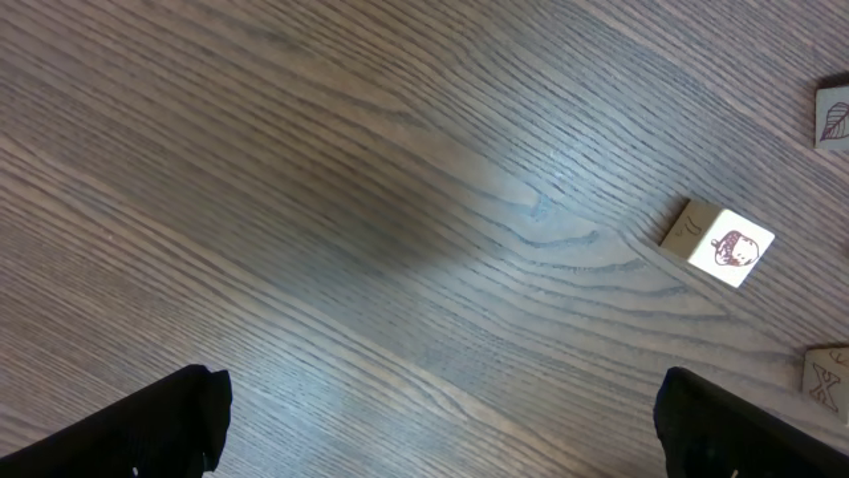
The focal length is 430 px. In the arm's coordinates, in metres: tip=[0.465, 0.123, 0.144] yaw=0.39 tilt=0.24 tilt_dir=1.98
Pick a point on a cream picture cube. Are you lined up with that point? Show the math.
Cream picture cube: at (827, 360)
Going straight down, the gripper lands at: (426, 244)
Gap right in the picture ≈ 0.226 m
Gap up in the picture ≈ -0.060 m
Picture right, in the arm's axes = (cos(yaw), sin(yaw)) = (cos(0.39), sin(0.39)) = (0.925, 0.380)
Picture up, in the arm's axes = (-sin(yaw), cos(yaw)) = (-0.380, 0.925)
Move = gap right × picture right + gap up × picture up = 0.226 × (0.925, 0.380) + (-0.060) × (-0.380, 0.925) = (0.232, 0.030) m
New position = tip + move = (0.465, 0.123) + (0.232, 0.030) = (0.697, 0.153) m
Length of the move = √(0.232² + 0.030²) = 0.234 m
Lined up (within 0.02 m)? 0.234 ≥ 0.02, so no
